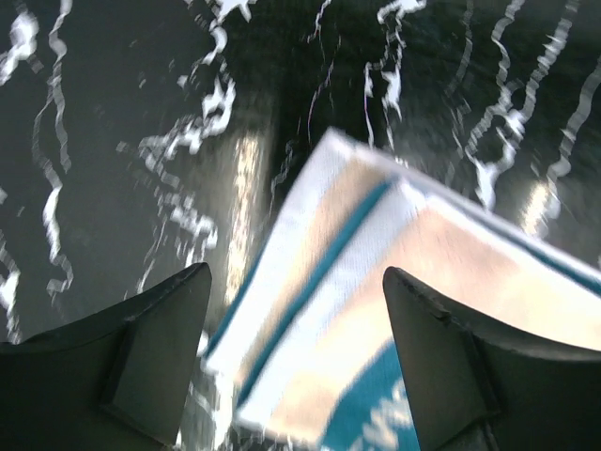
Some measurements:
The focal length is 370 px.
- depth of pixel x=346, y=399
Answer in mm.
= 221
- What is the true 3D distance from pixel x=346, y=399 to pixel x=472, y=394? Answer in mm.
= 162
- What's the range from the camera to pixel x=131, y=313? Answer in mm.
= 92
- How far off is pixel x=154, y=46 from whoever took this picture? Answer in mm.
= 186
